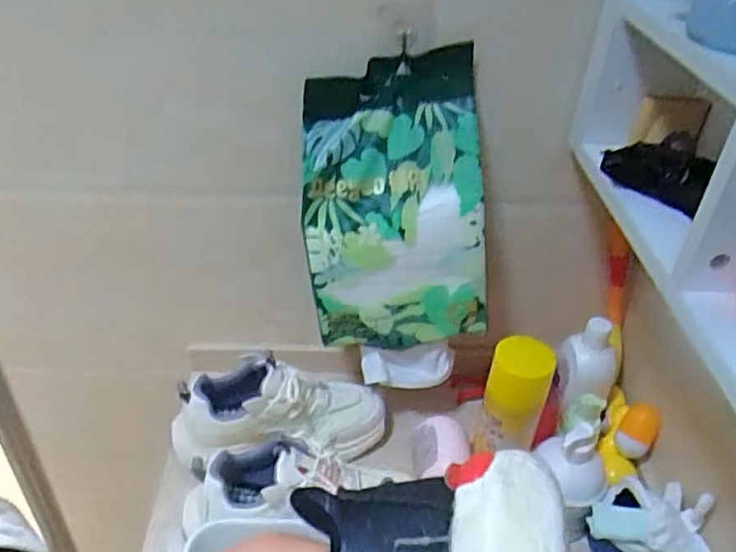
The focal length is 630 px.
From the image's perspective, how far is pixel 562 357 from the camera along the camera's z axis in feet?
2.52

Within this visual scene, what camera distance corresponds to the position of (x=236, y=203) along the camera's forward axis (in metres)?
0.78

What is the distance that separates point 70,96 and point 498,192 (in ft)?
1.68

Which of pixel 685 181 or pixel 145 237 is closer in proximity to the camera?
pixel 685 181

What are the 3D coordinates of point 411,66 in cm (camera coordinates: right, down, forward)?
(4.3, -21.1, 63.9)

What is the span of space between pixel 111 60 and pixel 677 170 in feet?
1.94

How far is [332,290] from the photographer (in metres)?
0.72

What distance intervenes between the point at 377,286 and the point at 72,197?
0.40 meters

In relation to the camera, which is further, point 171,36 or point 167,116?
point 167,116

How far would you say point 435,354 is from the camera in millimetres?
794

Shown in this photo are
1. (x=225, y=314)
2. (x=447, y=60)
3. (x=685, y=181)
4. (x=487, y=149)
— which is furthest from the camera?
(x=225, y=314)

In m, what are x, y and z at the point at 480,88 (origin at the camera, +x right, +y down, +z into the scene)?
(0.123, -0.205, 0.693)

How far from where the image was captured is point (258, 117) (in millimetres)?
733

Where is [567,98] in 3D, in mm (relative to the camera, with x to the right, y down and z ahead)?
(215, -191, 685)

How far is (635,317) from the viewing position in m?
0.79

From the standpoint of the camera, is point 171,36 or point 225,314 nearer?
point 171,36

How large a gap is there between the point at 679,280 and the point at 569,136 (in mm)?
263

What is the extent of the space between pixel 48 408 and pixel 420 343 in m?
0.61

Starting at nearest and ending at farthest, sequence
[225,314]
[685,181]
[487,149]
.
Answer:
[685,181], [487,149], [225,314]

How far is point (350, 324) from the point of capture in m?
0.75

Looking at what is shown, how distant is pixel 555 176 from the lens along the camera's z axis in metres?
0.72

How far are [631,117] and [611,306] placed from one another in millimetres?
276

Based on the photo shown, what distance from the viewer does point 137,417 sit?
3.279 ft
